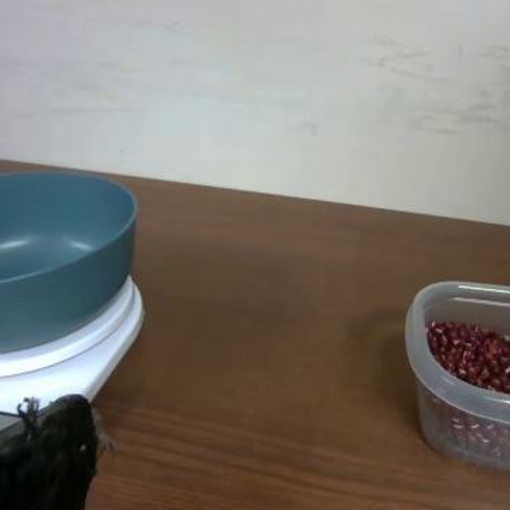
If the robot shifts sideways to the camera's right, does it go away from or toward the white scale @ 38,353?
away from

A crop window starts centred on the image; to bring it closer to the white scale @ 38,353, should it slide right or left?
left

